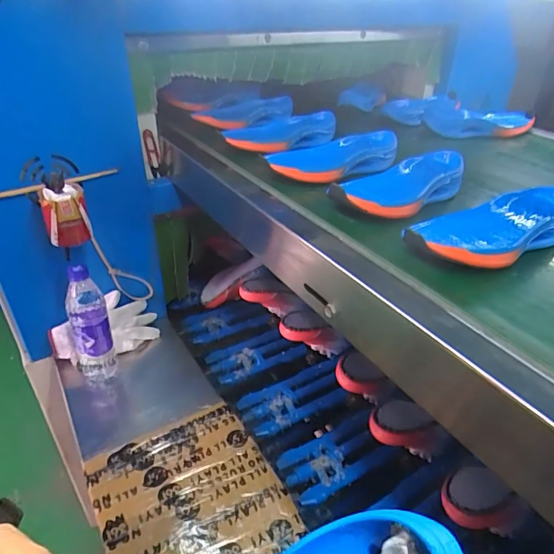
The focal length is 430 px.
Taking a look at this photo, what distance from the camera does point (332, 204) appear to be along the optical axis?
1.867ft

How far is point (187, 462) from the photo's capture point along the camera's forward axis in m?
0.67

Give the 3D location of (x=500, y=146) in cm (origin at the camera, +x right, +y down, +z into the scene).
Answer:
(43.7, -25.6, 84.9)

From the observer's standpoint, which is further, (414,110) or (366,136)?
(414,110)

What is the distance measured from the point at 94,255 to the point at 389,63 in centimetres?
78.9

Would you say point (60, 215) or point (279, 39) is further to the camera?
point (279, 39)

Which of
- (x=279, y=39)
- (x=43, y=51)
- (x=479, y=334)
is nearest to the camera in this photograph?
(x=479, y=334)

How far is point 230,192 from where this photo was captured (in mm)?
609

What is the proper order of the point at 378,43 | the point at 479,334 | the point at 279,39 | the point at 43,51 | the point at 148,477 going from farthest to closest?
1. the point at 378,43
2. the point at 279,39
3. the point at 43,51
4. the point at 148,477
5. the point at 479,334

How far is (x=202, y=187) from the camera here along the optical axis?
69.8 cm

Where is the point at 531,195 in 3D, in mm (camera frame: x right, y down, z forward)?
(305, -98, 521)

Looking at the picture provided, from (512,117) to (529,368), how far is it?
697 mm

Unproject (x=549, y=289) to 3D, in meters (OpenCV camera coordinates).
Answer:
(0.268, 0.012, 0.427)

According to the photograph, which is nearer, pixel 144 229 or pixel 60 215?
pixel 60 215

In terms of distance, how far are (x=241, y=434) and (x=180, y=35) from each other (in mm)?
671

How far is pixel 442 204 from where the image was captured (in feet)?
1.92

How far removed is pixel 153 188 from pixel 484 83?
2.991 ft

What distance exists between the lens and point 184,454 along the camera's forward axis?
0.68 m

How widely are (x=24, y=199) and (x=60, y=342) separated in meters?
0.27

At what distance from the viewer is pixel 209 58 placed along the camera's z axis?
78.9cm

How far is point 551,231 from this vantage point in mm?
475

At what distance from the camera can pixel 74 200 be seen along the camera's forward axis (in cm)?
67.4

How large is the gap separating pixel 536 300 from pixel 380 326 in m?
0.34
